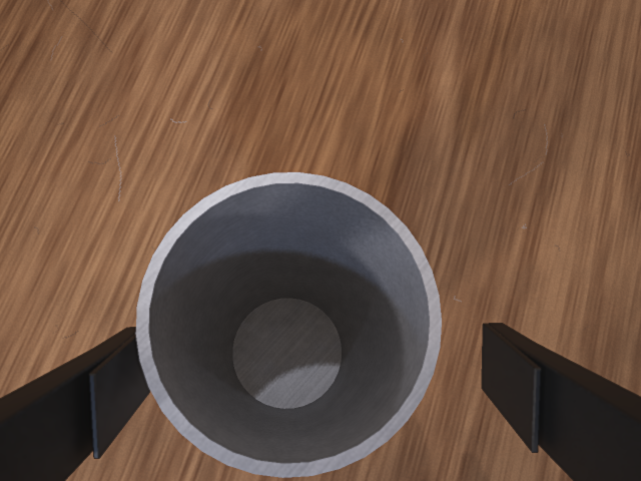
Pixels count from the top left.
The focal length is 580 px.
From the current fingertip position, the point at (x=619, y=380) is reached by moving 13 cm right, 4 cm down and 9 cm forward.
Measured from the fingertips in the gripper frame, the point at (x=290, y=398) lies 1 cm left, 4 cm down and 8 cm forward.
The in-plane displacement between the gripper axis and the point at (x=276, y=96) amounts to 2 cm left and 9 cm up.
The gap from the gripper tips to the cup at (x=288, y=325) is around 9 cm.
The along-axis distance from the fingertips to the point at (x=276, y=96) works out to 14 cm.
